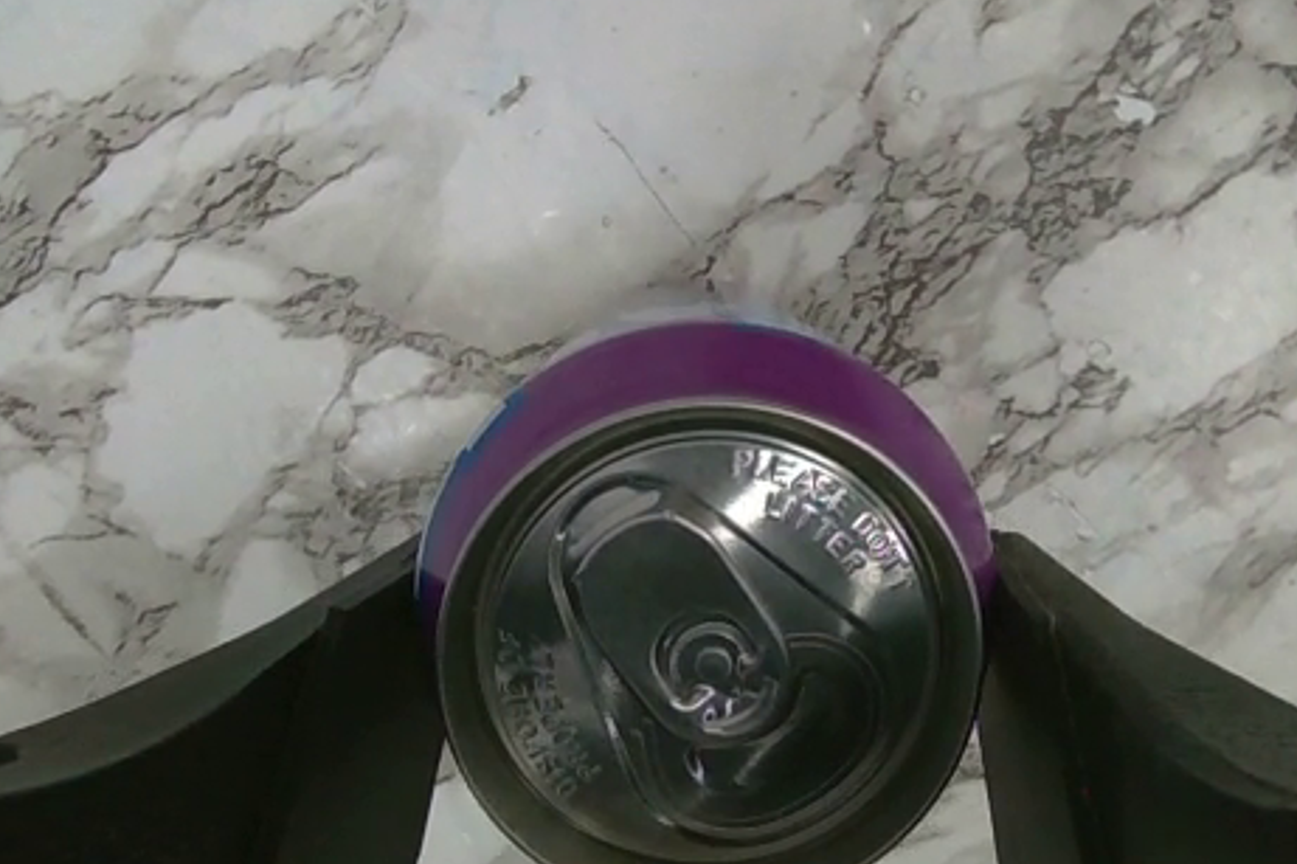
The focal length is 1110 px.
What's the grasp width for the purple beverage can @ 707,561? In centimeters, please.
Roughly 6.2 centimeters.
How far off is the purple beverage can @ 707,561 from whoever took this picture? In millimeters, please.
Roughly 110 millimeters.
